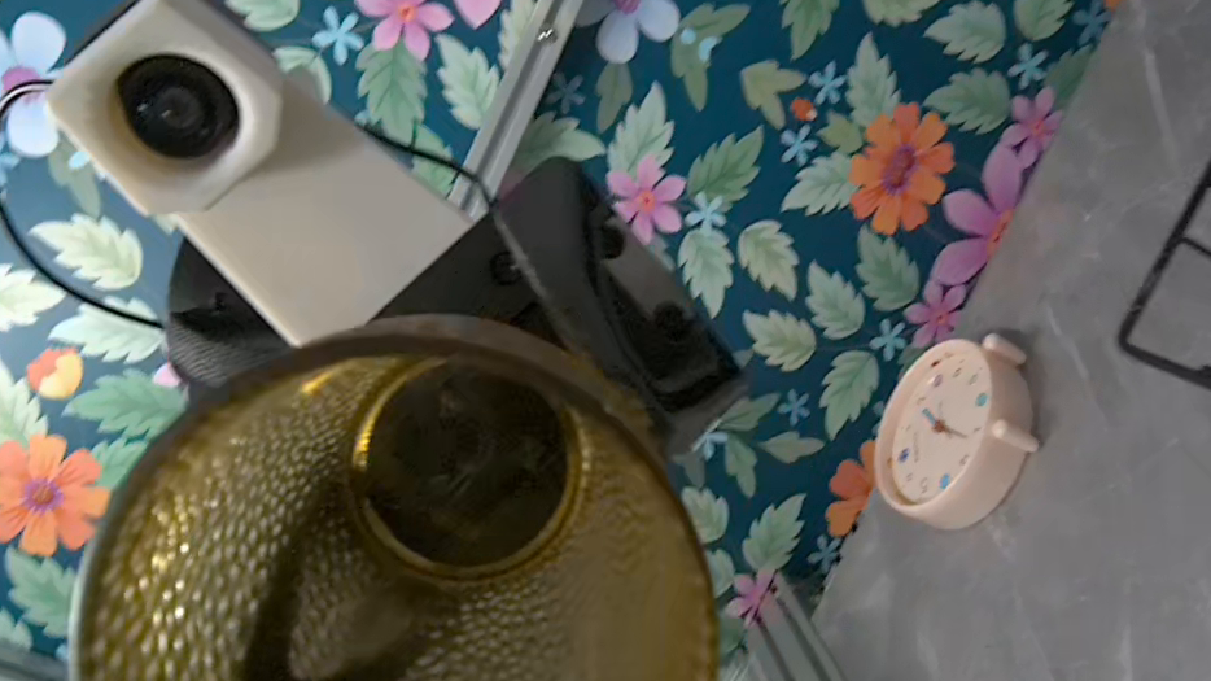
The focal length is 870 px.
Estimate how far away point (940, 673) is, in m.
0.570
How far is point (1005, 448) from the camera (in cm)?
57.1
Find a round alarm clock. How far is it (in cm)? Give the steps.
Pixel: (960, 410)
Endpoints: (903, 513), (1014, 346)
Span in the image = √((1014 - 903)² + (513 - 346)²) = 201 px
Real span ≈ 13.4 cm
Depth = focal length · real span / span in the image = 870 · 13.4 / 201 = 58.0 cm
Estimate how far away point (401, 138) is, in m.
0.661
